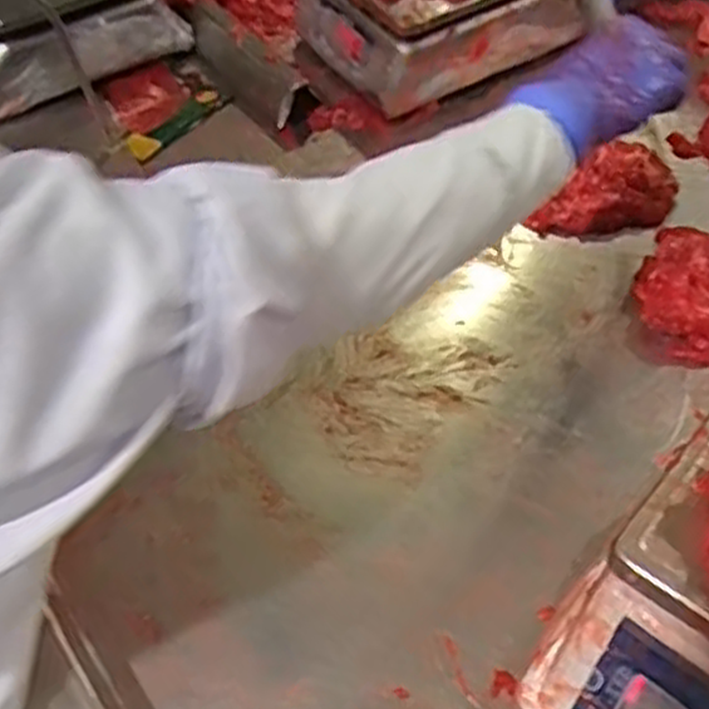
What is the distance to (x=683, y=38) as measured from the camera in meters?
0.99

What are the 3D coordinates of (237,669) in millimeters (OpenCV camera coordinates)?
(-75, 204, 578)

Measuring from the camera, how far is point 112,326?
1.225 feet

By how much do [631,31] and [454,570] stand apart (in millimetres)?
407

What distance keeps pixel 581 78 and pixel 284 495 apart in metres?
0.36

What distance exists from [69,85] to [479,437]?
0.63 meters

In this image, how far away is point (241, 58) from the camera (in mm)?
959

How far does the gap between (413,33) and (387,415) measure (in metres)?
0.42

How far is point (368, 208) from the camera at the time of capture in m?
0.45

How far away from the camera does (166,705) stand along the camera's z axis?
22.19 inches

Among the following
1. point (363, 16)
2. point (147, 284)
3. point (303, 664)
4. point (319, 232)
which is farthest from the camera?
point (363, 16)

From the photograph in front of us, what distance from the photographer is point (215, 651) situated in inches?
23.09

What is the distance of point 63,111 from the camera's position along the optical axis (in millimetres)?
1001

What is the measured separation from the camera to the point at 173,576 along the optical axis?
61.8 centimetres

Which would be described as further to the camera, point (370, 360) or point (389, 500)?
point (370, 360)

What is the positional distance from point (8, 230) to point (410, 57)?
64.3 cm

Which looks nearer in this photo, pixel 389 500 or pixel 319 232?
pixel 319 232

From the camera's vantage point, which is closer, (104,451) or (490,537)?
(104,451)

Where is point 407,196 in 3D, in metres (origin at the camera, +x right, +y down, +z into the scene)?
(0.028, -0.085, 0.464)

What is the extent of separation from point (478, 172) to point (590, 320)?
0.30 meters

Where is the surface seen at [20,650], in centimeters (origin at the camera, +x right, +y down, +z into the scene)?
(-18.9, 16.8, 51.2)

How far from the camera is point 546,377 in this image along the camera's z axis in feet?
2.34

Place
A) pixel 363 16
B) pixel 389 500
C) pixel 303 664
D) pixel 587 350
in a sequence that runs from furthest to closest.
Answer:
1. pixel 363 16
2. pixel 587 350
3. pixel 389 500
4. pixel 303 664
